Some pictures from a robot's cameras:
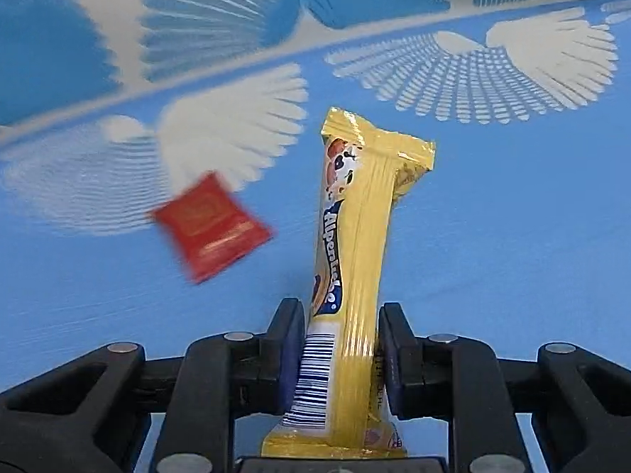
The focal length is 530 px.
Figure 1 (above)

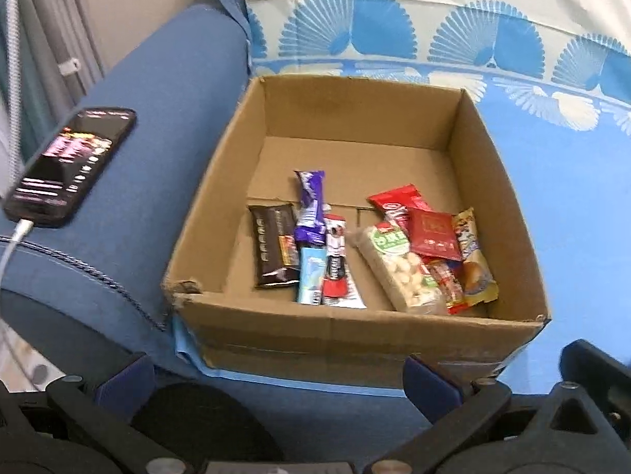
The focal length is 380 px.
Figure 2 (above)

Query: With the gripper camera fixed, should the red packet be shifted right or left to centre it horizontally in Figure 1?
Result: Right.
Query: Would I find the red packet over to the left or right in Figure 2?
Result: Right.
